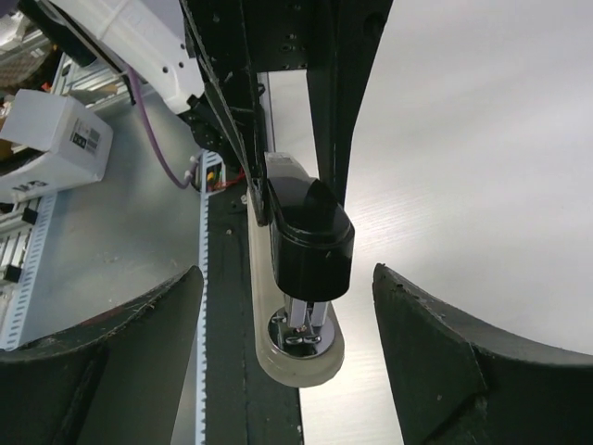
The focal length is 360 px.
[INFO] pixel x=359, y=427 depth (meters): 0.359
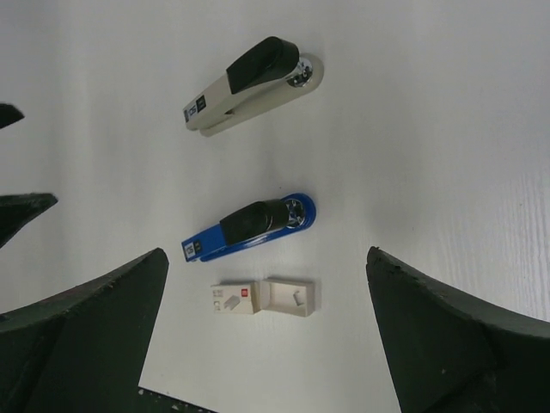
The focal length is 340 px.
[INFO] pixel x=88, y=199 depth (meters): 0.501
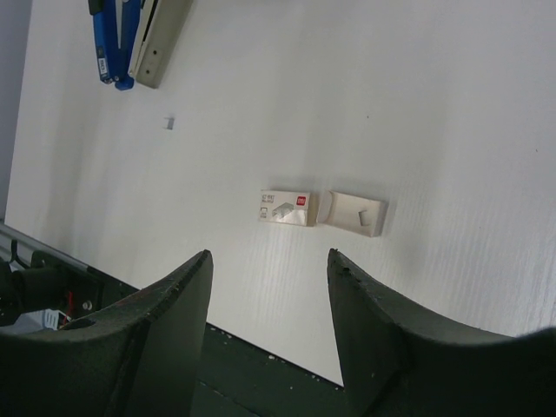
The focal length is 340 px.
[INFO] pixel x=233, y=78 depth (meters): 0.373
